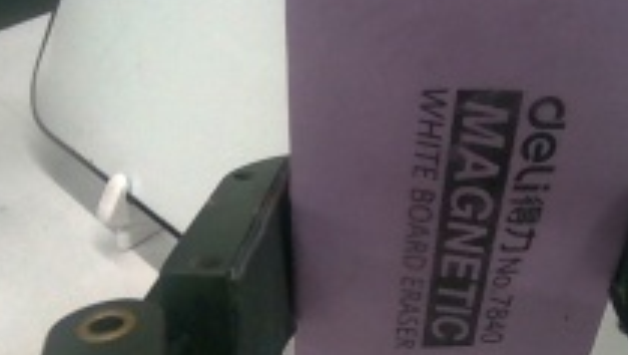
camera range to the point at <446, 293> (inches)	3.7
camera range to the point at <539, 43> (inches)	3.0
camera range to the point at <139, 338> (inches)	2.7
camera range to the point at <13, 136> (inches)	16.4
camera range to the point at <40, 133> (inches)	16.3
